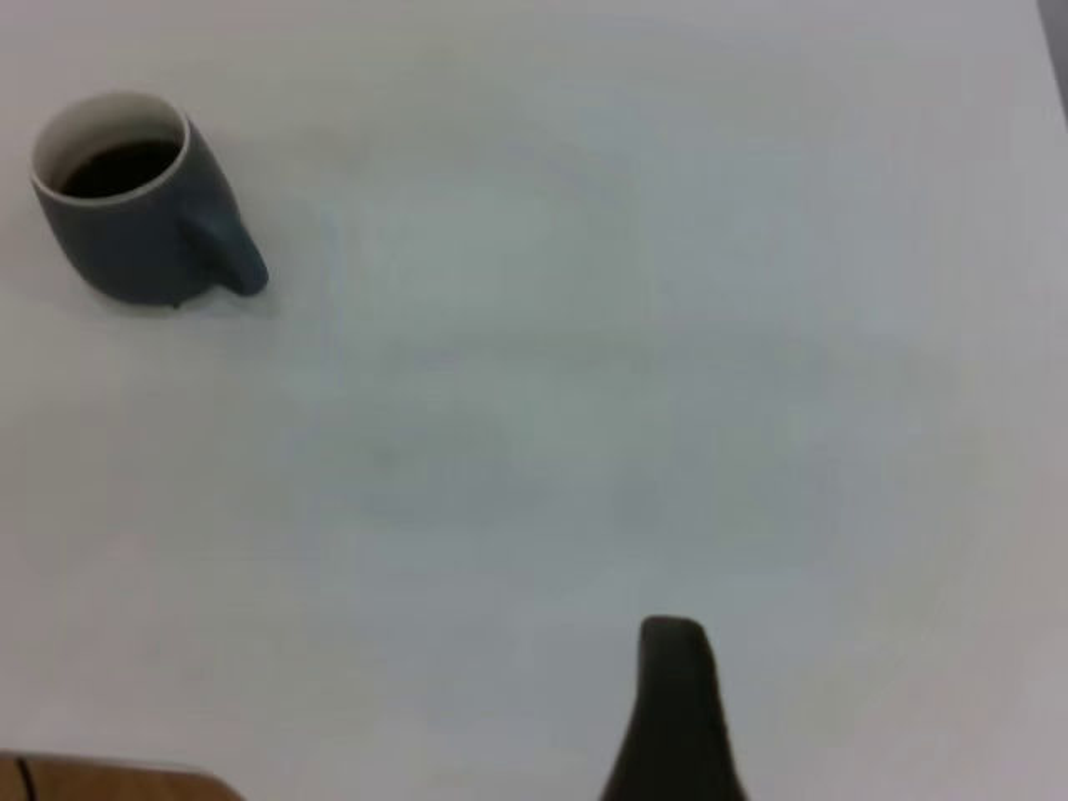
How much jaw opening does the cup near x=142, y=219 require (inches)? about 3.6 in
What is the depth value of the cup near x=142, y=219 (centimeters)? about 51.1 cm
